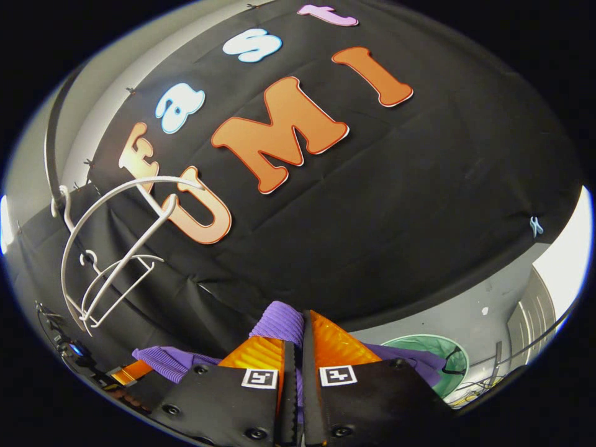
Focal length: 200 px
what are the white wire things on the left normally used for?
hanging clothes
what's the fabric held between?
the gripper's two fingers
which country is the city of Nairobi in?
Nairobi is in Kenya.
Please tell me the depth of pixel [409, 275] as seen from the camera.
It's about 77.9 centimetres away.
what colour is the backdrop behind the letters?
The backdrop is black.
